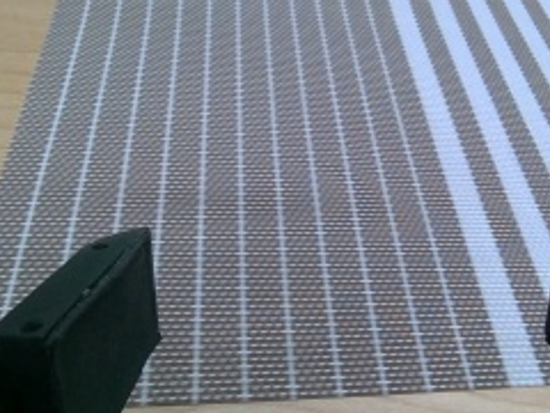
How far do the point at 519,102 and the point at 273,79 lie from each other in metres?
0.108

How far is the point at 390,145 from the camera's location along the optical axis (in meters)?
0.189

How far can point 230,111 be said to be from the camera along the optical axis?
19.1cm

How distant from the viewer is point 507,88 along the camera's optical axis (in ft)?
0.714

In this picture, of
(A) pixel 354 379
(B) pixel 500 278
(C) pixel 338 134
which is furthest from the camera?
(C) pixel 338 134

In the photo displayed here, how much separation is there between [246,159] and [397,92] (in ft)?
0.248

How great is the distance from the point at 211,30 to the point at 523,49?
5.91 inches

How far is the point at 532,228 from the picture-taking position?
0.171 m

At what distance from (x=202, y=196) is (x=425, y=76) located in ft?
0.381

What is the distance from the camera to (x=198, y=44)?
0.213 meters

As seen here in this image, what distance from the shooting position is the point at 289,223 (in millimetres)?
163

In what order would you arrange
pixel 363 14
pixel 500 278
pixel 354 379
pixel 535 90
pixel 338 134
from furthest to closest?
pixel 363 14, pixel 535 90, pixel 338 134, pixel 500 278, pixel 354 379

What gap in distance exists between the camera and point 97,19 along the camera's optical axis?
216mm

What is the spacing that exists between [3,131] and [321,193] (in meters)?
0.111

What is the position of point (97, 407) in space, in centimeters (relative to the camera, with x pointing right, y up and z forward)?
(-2.5, -2.9, 7.2)

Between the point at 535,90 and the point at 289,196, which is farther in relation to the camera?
the point at 535,90

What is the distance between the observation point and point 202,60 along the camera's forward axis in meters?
0.207

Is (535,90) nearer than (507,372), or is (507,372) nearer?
(507,372)

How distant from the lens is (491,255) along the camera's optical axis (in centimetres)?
16.3

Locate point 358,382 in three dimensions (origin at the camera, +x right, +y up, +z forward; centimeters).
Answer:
(2.3, -4.8, 13.4)

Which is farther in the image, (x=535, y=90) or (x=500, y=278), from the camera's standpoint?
(x=535, y=90)

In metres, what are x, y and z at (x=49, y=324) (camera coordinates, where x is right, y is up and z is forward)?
(-0.028, -0.015, 0.064)

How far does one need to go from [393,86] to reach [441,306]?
10.2 cm
